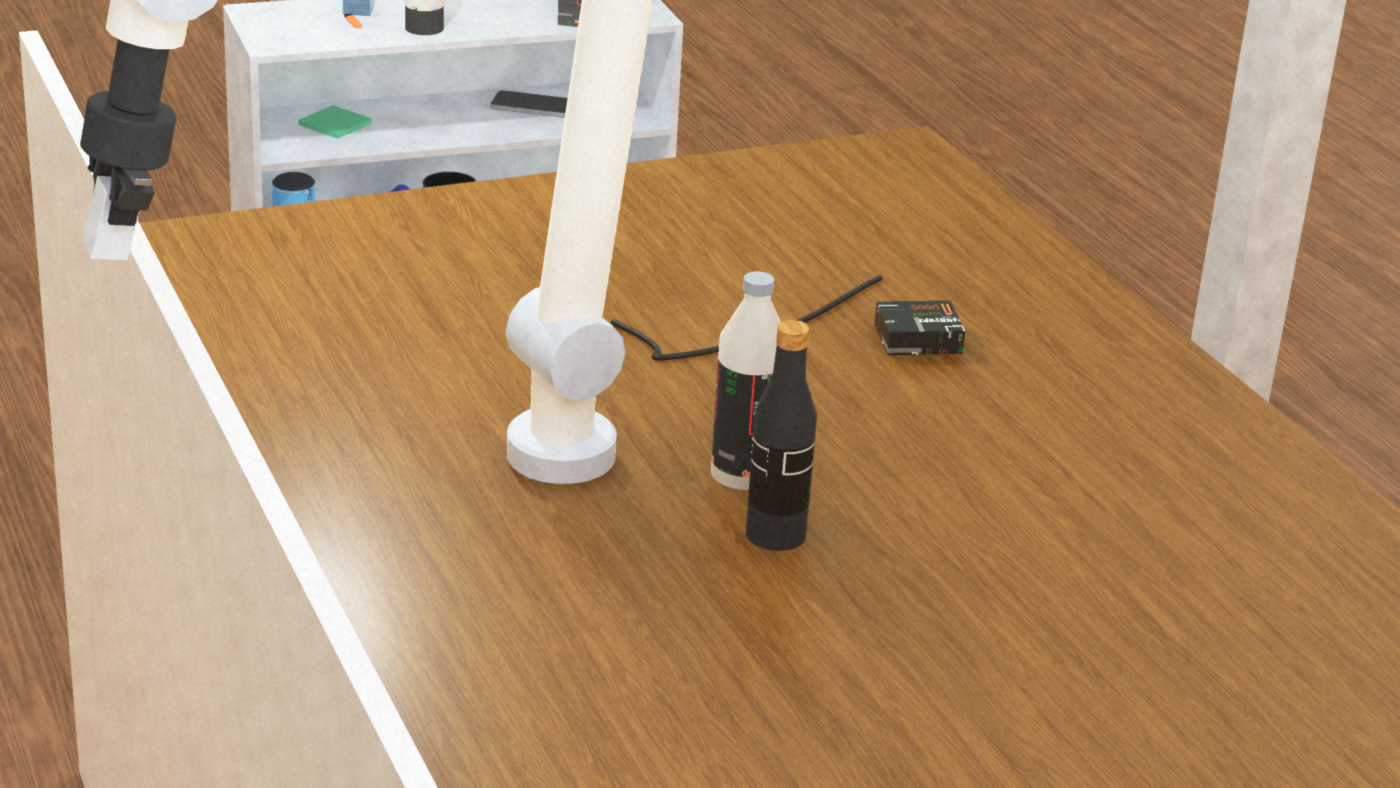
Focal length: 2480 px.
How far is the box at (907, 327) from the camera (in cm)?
279.4
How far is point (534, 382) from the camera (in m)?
2.492
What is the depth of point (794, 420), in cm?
235.5
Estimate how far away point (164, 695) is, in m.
2.569
